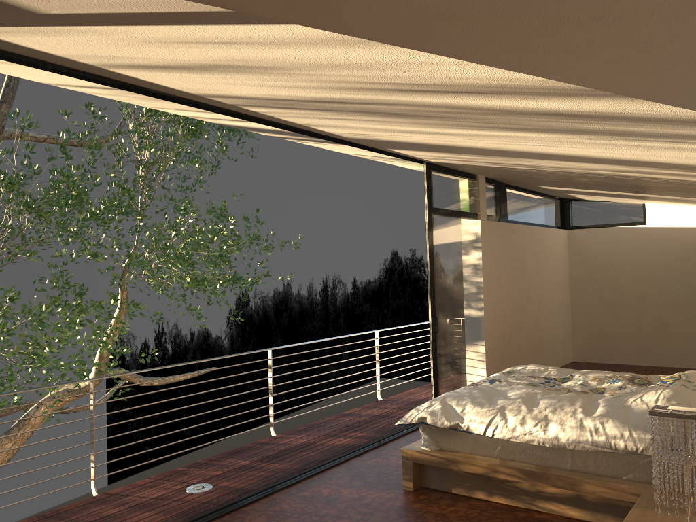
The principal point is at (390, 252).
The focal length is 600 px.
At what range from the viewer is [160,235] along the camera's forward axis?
708 cm

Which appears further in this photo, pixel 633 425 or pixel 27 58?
pixel 633 425

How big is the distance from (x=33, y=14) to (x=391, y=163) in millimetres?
4621

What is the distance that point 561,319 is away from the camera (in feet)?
28.5

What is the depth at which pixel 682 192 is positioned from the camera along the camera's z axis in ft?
20.8

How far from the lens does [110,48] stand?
248 centimetres

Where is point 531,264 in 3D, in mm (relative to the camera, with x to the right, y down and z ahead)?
(1848, 157, 7830)

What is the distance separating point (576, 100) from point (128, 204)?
299 inches

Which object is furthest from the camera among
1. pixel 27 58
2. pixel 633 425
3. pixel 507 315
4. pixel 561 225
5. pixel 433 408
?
pixel 561 225

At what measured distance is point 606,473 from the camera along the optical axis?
3.31 meters

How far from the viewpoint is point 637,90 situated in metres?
2.36

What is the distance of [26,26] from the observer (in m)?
2.26

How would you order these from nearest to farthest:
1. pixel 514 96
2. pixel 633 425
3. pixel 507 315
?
pixel 514 96 → pixel 633 425 → pixel 507 315

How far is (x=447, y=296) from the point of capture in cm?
601

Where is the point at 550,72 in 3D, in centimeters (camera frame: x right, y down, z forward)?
(59, -66, 221)

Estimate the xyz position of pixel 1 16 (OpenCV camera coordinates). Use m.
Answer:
(-1.40, -0.85, 2.16)

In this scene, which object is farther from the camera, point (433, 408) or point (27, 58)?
point (433, 408)

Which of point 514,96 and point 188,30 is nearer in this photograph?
point 188,30

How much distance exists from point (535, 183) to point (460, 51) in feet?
16.8

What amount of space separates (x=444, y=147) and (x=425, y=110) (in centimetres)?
147

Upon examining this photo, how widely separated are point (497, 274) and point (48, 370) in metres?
4.75

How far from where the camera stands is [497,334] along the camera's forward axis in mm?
6873

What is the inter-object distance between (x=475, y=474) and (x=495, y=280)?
11.0 feet
